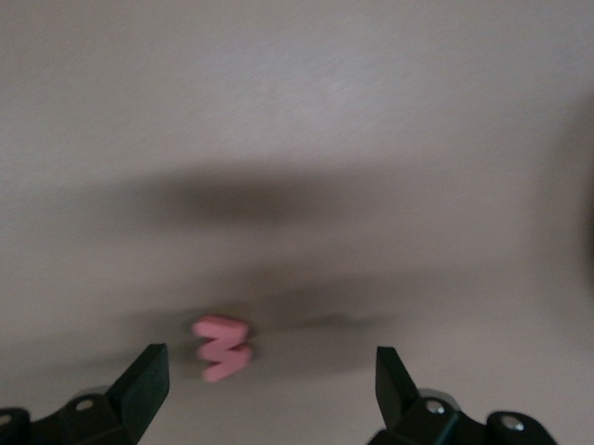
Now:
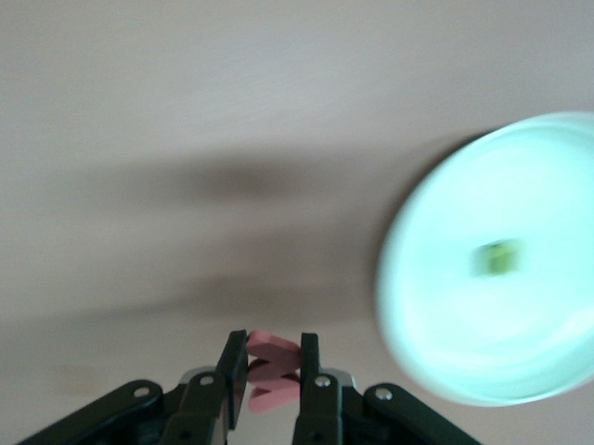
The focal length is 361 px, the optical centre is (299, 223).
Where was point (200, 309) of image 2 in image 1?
[384, 259]
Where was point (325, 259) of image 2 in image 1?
[549, 186]
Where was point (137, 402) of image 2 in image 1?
on the gripper
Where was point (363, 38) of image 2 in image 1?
out of view
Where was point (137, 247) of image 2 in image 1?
[310, 176]
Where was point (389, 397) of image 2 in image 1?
on the gripper
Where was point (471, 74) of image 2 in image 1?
out of view
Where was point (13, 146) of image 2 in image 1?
[162, 44]
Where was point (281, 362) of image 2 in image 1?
moved
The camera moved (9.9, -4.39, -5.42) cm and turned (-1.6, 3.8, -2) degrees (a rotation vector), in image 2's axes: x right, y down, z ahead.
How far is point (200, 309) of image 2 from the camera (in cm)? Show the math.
Match in image 1: (384, 259)
Lens distortion: small
Without the rotation = (384, 259) rotated by (1.6, -3.8, 2) degrees = (358, 251)
Disparity in x = 358 − 200 = 158 px
Pixels from centre = 358 − 299 = 59 px
Depth = (focal length × move right − pixels from centre × move ahead) ÷ disparity = (361 × 9.9 − 59 × (-5.42)) ÷ 158 = (3573.9 − (-319.78)) ÷ 158 = 3893.68 ÷ 158 = 24.6 cm
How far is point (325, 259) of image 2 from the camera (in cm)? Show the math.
Match in image 1: (549, 186)
Lens distortion: small
Without the rotation = (549, 186) rotated by (1.6, -3.8, 2) degrees = (517, 186)
Disparity in x = 517 − 325 = 192 px
Pixels from centre = 517 − 299 = 218 px
Depth = (focal length × move right − pixels from centre × move ahead) ÷ disparity = (361 × 9.9 − 218 × (-5.42)) ÷ 192 = (3573.9 − (-1181.56)) ÷ 192 = 4755.46 ÷ 192 = 24.8 cm
